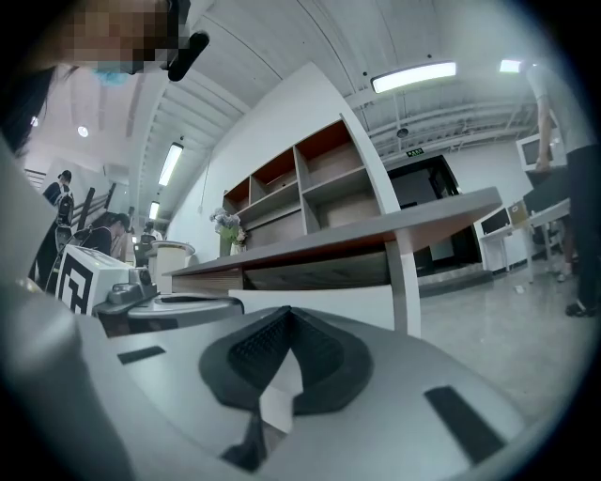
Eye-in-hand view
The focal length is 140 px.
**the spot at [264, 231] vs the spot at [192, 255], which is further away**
The spot at [192, 255].

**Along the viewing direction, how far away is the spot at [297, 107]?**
0.87 m.

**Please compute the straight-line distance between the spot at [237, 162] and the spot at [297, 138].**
0.73 m.

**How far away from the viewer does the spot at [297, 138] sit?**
0.81 m.

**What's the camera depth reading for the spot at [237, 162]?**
1.22 m.

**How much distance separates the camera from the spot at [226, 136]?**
1.63 m.

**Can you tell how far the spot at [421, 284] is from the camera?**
2.08 m.

